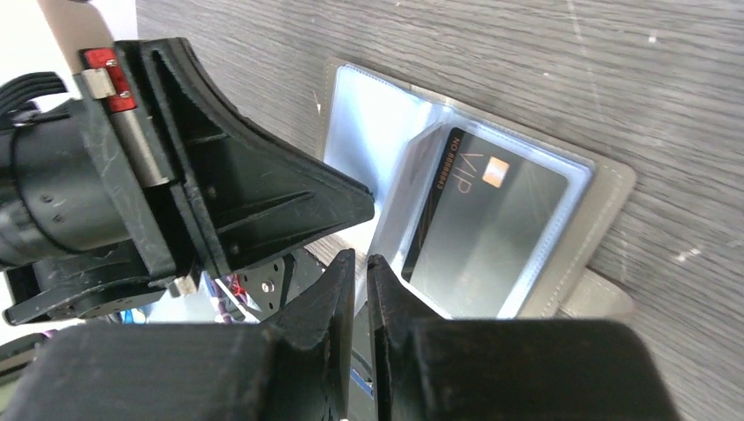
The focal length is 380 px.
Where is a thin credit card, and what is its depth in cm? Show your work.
Position in the image: (494, 195)
Edge pixels: (424, 207), (530, 255)
Size in pixels = sqrt((530 - 424)^2 + (255 - 207)^2) = 116 px
Actual size: about 5.4 cm
Depth = focal length * actual size / size in pixels = 380 * 5.4 / 116 = 17.7 cm
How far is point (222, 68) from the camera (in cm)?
30.5
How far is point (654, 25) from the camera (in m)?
0.12
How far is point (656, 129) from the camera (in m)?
0.12
